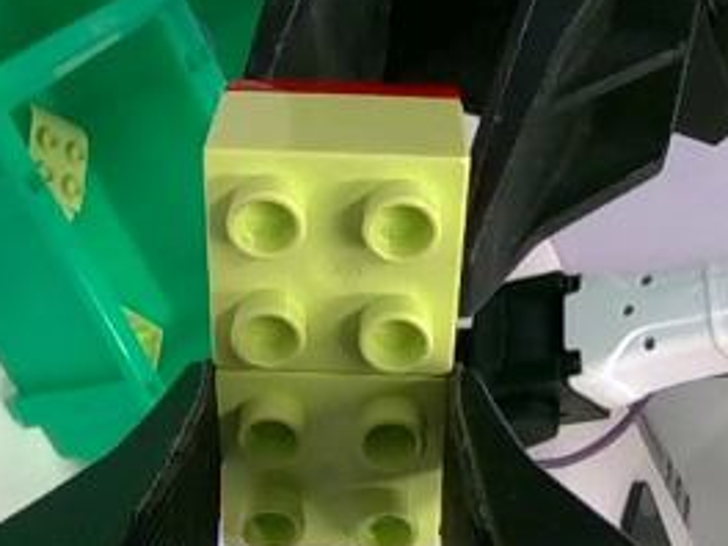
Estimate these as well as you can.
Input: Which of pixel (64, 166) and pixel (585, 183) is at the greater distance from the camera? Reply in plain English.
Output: Pixel (64, 166), it's more distant.
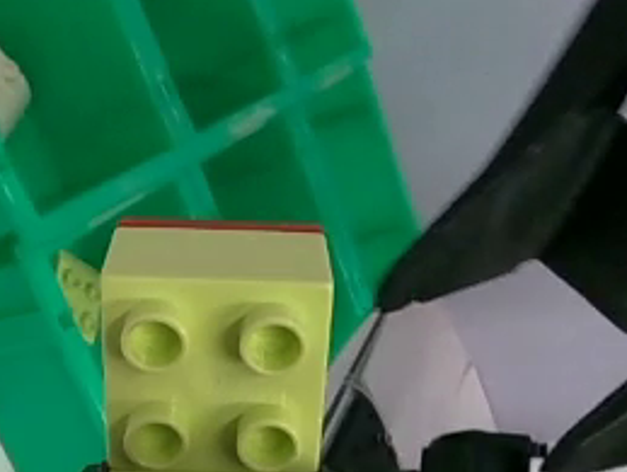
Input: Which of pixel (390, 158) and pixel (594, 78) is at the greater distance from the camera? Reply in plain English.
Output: Pixel (390, 158), it's more distant.
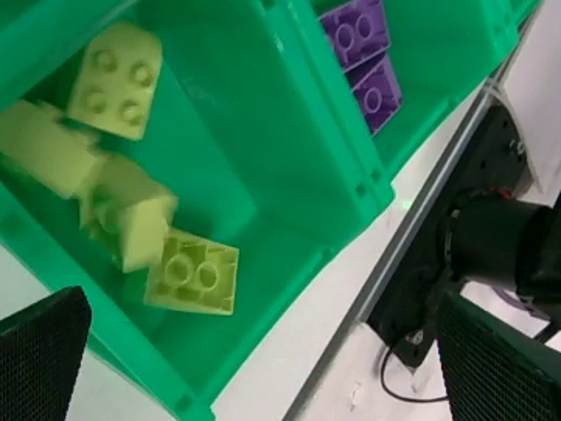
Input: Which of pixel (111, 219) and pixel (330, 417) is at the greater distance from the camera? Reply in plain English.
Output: Pixel (330, 417), it's more distant.
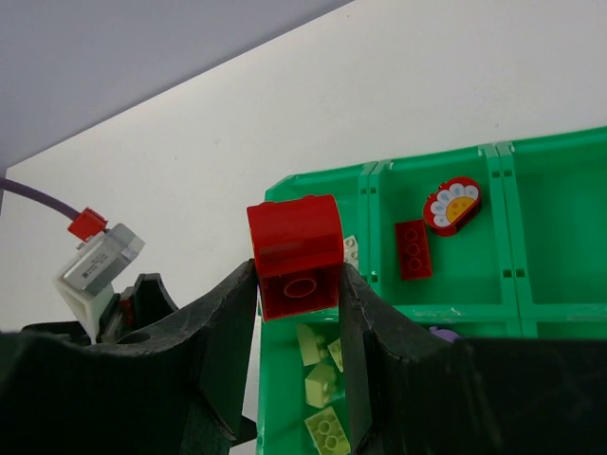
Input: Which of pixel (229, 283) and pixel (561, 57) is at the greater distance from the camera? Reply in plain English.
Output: Pixel (561, 57), it's more distant.
